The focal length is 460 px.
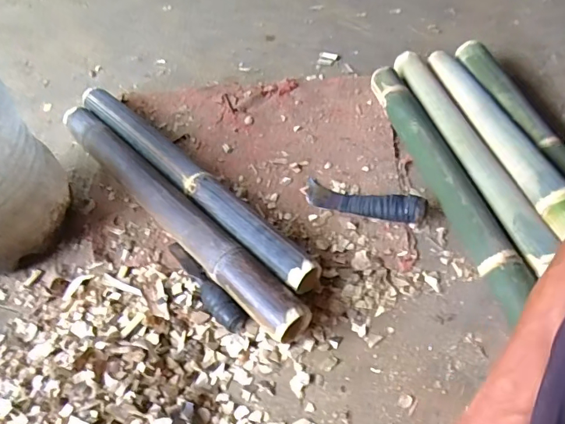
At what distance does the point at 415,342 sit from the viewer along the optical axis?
61.3cm

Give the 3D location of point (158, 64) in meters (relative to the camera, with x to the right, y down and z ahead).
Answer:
(-0.293, -0.348, 1.078)

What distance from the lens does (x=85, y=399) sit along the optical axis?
56.4cm

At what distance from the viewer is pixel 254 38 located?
113.3 centimetres

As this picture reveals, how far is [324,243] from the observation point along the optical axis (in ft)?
2.351

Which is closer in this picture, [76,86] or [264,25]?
[76,86]

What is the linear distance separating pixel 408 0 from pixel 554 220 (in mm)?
757

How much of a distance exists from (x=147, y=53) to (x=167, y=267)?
2.118 ft

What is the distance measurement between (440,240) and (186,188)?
41.4 centimetres

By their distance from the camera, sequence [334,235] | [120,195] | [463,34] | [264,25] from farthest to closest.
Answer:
[264,25] > [463,34] > [120,195] > [334,235]

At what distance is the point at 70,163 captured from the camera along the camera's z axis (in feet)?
2.914

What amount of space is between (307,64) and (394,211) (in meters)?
0.486

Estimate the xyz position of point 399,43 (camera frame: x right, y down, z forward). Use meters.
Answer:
(0.264, -0.380, 1.032)

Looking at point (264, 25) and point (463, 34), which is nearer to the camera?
point (463, 34)

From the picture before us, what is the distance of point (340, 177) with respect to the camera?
2.591 feet

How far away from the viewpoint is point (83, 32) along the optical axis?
1180 millimetres

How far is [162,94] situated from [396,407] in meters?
0.783

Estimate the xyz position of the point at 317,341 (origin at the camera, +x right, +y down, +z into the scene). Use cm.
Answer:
(4.8, 17.7, 62.4)

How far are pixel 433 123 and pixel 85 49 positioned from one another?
0.849m

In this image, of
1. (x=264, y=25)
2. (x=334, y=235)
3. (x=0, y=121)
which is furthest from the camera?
(x=264, y=25)

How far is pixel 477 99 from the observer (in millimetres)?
789

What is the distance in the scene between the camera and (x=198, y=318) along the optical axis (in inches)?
25.56

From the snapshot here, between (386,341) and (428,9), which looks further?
(428,9)
